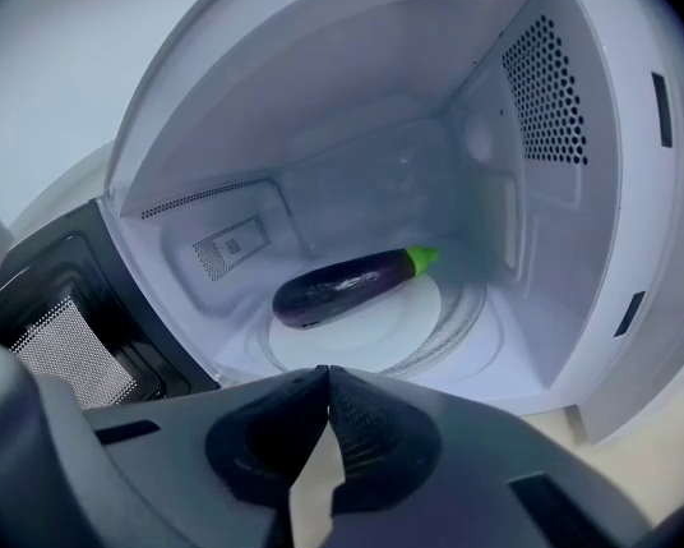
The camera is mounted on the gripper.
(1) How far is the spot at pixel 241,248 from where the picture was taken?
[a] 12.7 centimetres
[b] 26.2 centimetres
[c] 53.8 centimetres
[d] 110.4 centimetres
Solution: b
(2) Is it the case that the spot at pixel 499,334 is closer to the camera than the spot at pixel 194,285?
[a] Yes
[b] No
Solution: a
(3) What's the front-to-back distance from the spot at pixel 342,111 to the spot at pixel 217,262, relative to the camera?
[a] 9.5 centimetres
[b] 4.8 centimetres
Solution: b
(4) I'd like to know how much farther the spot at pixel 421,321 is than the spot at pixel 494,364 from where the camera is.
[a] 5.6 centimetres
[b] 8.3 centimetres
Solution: a
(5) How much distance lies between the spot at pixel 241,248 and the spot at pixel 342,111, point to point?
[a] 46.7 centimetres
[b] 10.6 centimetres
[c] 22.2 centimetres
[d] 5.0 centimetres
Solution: c
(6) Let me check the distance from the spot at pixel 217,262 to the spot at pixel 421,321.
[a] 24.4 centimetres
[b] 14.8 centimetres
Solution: a
